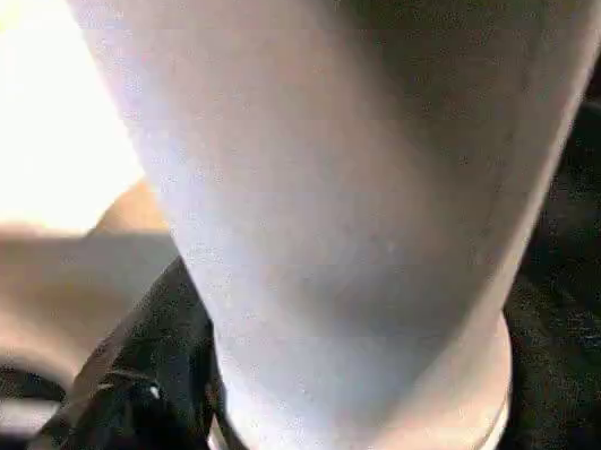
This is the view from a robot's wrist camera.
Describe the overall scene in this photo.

A smooth, pale object that narrows towards the bottom fills most of the view, with shadows across its surface. Dark material sits on both sides of its lower end, and the background is blurry.

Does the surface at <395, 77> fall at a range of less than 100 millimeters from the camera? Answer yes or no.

yes

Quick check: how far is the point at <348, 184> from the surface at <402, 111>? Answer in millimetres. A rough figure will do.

9 millimeters

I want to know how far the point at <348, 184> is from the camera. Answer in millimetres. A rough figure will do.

46 millimeters

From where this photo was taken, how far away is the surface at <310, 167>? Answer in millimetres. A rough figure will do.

45 millimeters

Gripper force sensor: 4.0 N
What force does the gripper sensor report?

The gripper force sensor reports 4.0 N.

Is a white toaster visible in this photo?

No, there is no white toaster in view.

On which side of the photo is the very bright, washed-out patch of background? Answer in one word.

Left

